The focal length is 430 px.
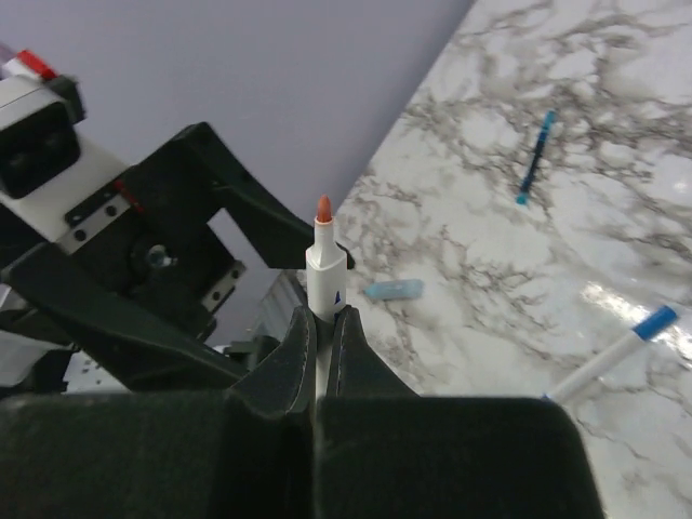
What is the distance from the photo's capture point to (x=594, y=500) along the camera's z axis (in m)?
0.030

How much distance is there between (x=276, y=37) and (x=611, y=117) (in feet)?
1.508

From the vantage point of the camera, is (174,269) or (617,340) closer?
(174,269)

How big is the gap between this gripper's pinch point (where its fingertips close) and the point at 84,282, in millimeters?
120

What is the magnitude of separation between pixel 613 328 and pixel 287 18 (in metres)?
0.579

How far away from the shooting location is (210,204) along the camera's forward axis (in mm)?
255

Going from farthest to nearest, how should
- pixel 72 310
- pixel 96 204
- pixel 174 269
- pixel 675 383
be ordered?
pixel 675 383
pixel 174 269
pixel 96 204
pixel 72 310

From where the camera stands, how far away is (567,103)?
0.472 metres

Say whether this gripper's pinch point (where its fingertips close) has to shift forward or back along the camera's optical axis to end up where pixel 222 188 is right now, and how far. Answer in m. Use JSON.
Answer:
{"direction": "forward", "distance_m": 0.094}

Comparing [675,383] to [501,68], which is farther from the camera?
[501,68]

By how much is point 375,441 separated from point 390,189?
0.641m

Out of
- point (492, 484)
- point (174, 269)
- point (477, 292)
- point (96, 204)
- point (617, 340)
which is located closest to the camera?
point (492, 484)

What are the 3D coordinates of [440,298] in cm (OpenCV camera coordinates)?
(10.8, 4.4, 50.0)

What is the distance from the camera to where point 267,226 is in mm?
249

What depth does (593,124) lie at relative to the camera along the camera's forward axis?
43.7 cm

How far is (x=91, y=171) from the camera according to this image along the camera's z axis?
0.217m

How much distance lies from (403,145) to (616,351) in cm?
44.6

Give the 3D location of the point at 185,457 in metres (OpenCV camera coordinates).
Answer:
(-0.012, 0.015, 0.032)

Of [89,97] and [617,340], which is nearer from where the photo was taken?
[617,340]

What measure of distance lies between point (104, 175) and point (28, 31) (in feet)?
1.478

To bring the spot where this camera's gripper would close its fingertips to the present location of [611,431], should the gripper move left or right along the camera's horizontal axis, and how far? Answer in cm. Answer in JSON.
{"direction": "right", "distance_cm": 20.8}

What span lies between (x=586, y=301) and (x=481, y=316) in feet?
0.346

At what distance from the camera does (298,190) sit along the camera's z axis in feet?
2.443

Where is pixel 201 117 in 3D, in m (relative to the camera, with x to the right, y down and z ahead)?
(-0.219, -0.215, 0.630)

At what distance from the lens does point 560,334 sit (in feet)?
1.245

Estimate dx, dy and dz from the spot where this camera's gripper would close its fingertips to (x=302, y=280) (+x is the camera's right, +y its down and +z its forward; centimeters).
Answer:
(-7.6, 1.3, 59.9)

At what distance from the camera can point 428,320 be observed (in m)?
0.501
